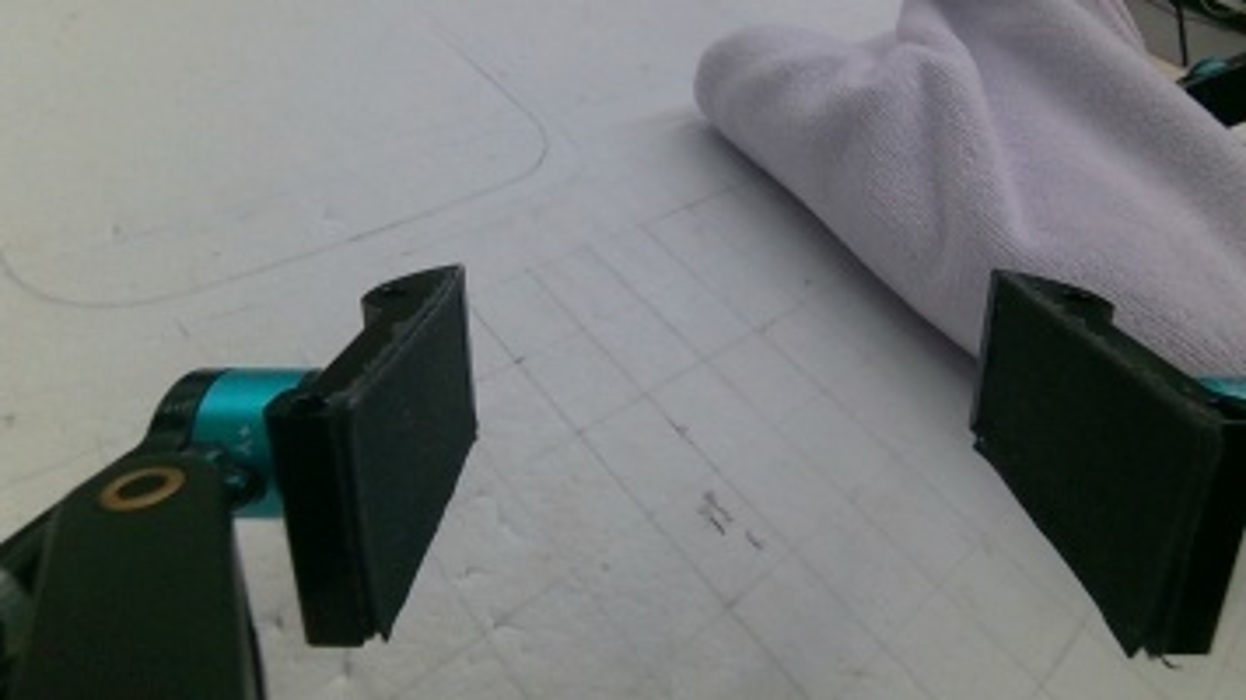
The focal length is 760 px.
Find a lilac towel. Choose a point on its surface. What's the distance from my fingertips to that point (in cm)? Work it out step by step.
Where the fingertips would meet: at (716, 330), depth: about 11.4 cm
Lilac towel: at (988, 141), depth: about 19.4 cm
Forward = object depth - fingertip depth = 19.4 - 11.4 = 8.0 cm
Right of the fingertips: about 7.7 cm
Down from the fingertips: about -4.3 cm
Total distance = sqrt(forward^2 + right^2 + down^2) = sqrt(8.0^2 + 7.7^2 + (-4.3)^2) = 11.9 cm
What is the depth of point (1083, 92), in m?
0.200
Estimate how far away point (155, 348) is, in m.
0.161
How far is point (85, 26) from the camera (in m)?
0.242
